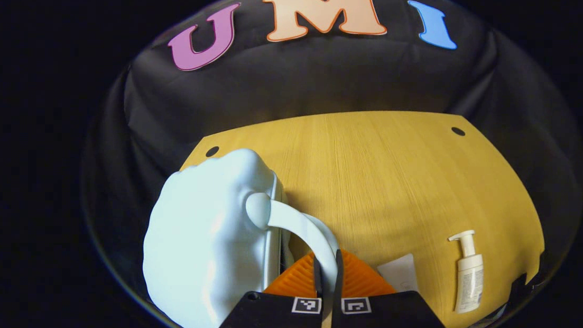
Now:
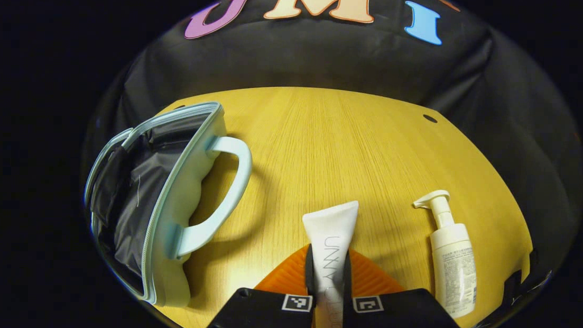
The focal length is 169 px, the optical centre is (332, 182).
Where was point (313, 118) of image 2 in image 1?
[362, 155]
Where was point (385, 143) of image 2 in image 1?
[429, 174]
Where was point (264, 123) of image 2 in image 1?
[318, 166]
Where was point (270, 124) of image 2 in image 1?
[326, 168]
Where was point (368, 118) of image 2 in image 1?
[408, 145]
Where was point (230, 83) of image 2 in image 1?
[257, 115]
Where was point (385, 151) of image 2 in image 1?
[431, 183]
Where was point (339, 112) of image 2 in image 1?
[382, 143]
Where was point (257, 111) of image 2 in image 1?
[304, 151]
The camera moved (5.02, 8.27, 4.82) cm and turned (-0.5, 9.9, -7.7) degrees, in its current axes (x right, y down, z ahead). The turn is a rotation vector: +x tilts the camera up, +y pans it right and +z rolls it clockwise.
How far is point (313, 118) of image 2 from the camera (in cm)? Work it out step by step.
In image 1: (362, 155)
Lens distortion: too large to triangulate
Depth ~ 32.0 cm
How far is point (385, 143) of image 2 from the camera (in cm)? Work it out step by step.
In image 1: (429, 174)
Lens distortion: too large to triangulate
Depth ~ 28.8 cm
